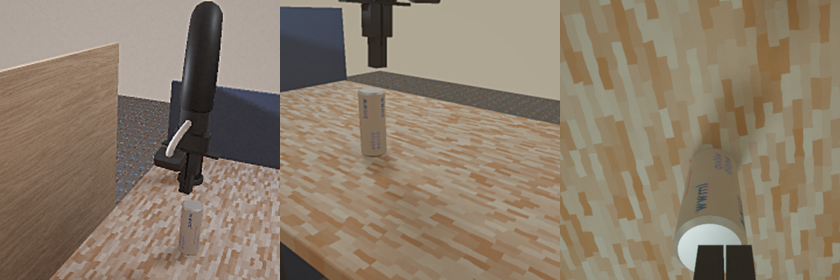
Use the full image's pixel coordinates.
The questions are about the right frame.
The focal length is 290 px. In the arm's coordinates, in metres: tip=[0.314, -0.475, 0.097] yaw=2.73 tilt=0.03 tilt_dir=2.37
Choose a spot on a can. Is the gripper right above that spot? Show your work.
Can: pixel (709, 207)
Where the gripper would land: (721, 139)
Offset right in the picture: about -0.010 m
Offset up in the picture: about -0.008 m
Picture right, in the arm's axes = (cos(yaw), sin(yaw)) = (cos(2.73), sin(2.73)) = (-0.916, 0.400)
Picture up, in the arm's axes = (-sin(yaw), cos(yaw)) = (-0.400, -0.916)
Move = offset right * picture right + offset up * picture up = -0.010 * (-0.916, 0.400) + (-0.008) * (-0.400, -0.916) = (0.012, 0.003) m
New position = tip + move = (0.314, -0.475) + (0.012, 0.003) = (0.326, -0.472) m
Length of the move = sqrt(0.012^2 + 0.003^2) = 0.012 m
Lined up (within 0.02 m)? 0.012 < 0.02, so yes
